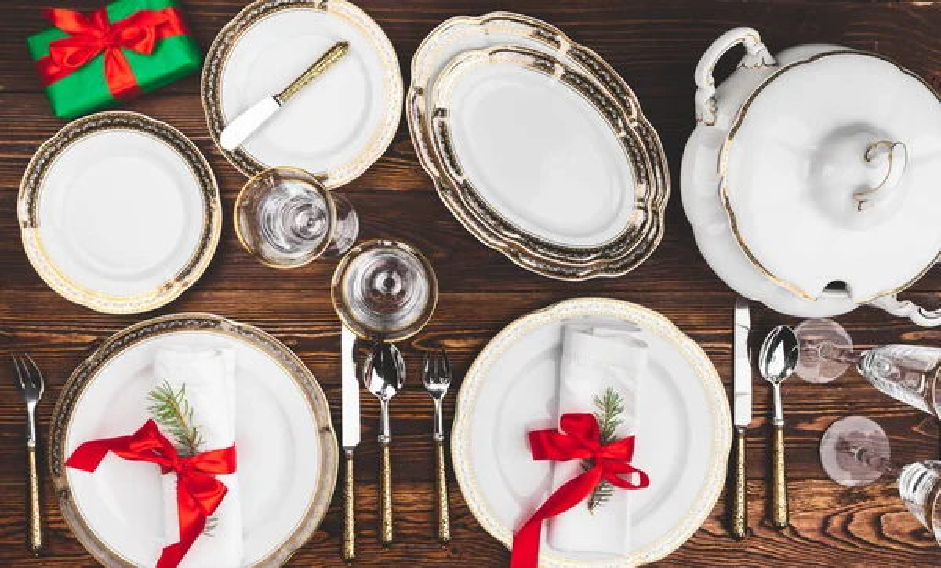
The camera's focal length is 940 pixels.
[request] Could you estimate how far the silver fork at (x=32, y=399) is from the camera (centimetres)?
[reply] 88.8 centimetres
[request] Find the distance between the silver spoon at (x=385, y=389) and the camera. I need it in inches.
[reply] 35.0 inches
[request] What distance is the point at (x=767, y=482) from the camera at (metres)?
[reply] 0.930 metres
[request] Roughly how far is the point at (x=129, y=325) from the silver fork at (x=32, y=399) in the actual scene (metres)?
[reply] 0.114 metres
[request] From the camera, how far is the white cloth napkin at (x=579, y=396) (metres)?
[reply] 0.881 metres
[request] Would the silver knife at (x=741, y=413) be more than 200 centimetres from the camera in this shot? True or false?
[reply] false
